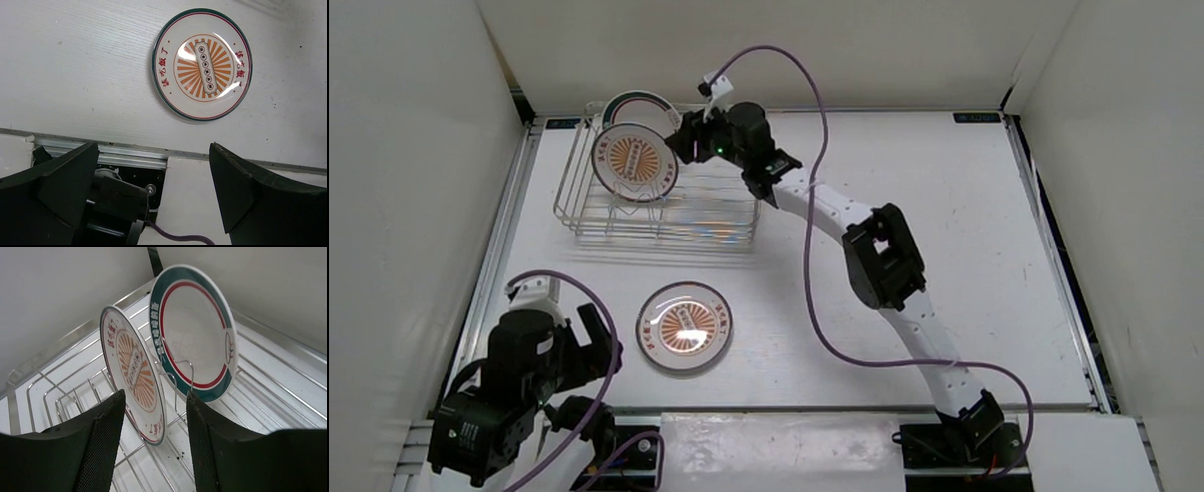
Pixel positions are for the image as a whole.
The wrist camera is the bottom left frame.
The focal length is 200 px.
How far off is the rimmed plate at pixel (196, 328) from the hand's fingertips?
=> About 13.0cm.
Left or right: which way must the jaws travel to line up with the sunburst plate at pixel (131, 372)?
=> Left.
How far to go forward till I'm level with the sunburst plate at pixel (131, 372)?
=> About 8.9cm.
